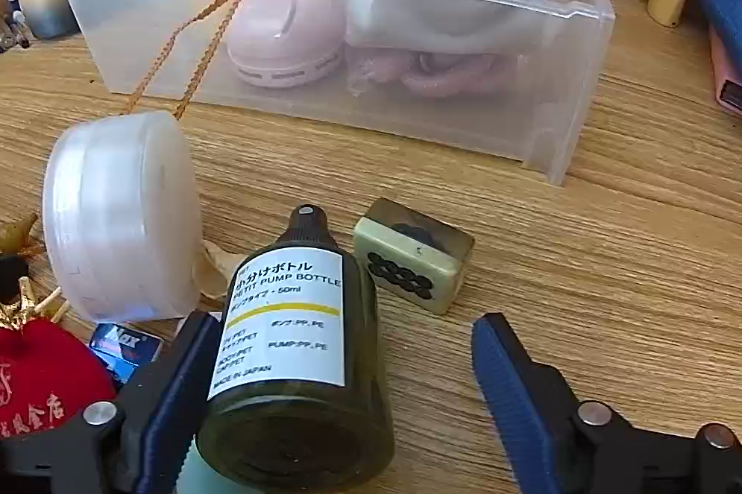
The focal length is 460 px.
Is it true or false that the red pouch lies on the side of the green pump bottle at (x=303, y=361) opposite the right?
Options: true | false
true
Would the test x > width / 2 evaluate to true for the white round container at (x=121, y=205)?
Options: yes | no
no
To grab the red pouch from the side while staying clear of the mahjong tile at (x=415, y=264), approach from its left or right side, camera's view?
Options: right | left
left
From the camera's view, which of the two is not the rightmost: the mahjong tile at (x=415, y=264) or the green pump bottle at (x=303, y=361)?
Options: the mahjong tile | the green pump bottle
the green pump bottle
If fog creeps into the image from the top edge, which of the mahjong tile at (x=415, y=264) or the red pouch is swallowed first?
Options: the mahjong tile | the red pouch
the mahjong tile
